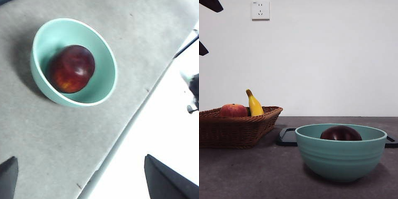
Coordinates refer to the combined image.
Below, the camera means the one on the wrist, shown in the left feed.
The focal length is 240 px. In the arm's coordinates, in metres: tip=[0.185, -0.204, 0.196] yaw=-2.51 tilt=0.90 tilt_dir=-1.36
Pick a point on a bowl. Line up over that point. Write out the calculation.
Bowl: pixel (47, 34)
Going straight down, the gripper lands at: (10, 192)
Gap right in the picture ≈ 0.014 m
Gap up in the picture ≈ 0.190 m
Picture right, in the arm's axes = (cos(yaw), sin(yaw)) = (cos(-2.51), sin(-2.51)) = (-0.807, -0.590)
Picture up, in the arm's axes = (-sin(yaw), cos(yaw)) = (0.590, -0.807)
Move = gap right × picture right + gap up × picture up = 0.014 × (-0.807, -0.590) + 0.190 × (0.590, -0.807) = (0.101, -0.162) m
New position = tip + move = (0.185, -0.204) + (0.101, -0.162) = (0.286, -0.366) m
Distance to move = √(0.101² + (-0.162)²) = 0.191 m
Already lined up (within 0.02 m)? 0.191 ≥ 0.02, so no
